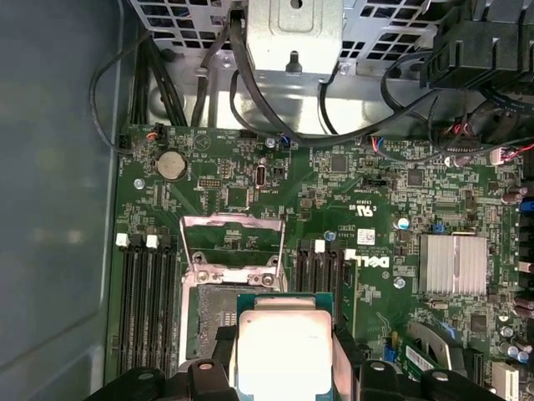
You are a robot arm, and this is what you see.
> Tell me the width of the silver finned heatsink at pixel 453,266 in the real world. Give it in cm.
5 cm
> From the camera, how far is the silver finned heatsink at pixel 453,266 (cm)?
23 cm
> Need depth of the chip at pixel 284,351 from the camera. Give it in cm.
15 cm
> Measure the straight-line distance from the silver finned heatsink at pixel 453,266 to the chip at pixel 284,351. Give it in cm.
15 cm
